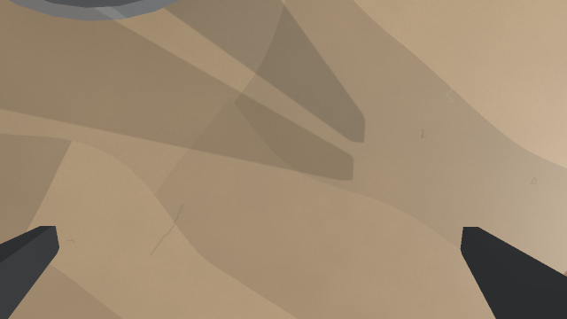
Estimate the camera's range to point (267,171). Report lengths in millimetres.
Its depth is about 152 mm.
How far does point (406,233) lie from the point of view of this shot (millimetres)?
The depth is 157 mm.
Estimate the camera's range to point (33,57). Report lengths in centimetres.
I'd say 14.5 cm.
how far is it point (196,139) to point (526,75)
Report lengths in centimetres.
I'd say 10.0 cm.
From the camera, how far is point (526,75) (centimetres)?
Depth: 13.8 cm.
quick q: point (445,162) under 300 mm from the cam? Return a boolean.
true
